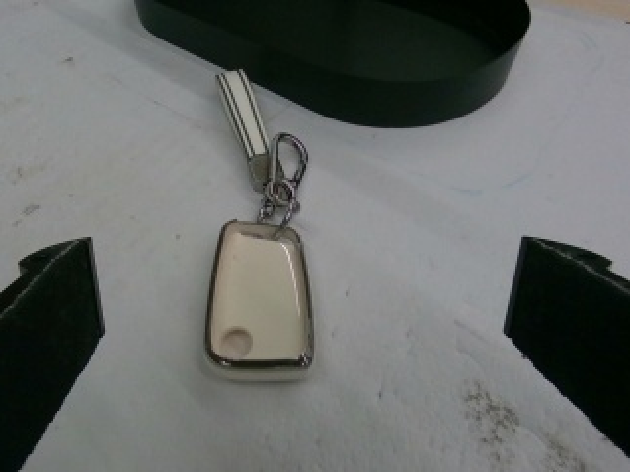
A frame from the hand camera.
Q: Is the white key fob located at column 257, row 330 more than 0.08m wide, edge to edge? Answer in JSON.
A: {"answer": false}
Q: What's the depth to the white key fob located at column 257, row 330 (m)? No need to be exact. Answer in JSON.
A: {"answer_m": 0.16}
